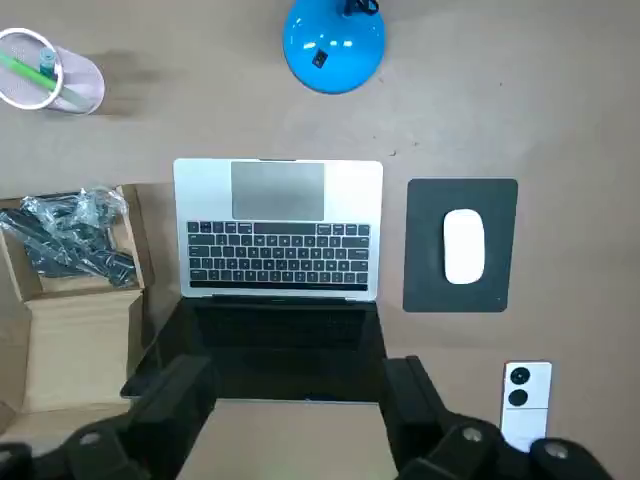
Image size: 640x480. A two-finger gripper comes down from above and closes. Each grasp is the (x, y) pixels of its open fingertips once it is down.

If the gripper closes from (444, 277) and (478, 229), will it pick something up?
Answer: No

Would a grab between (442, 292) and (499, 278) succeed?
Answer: No

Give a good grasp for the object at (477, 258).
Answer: [[436, 247], [486, 244]]

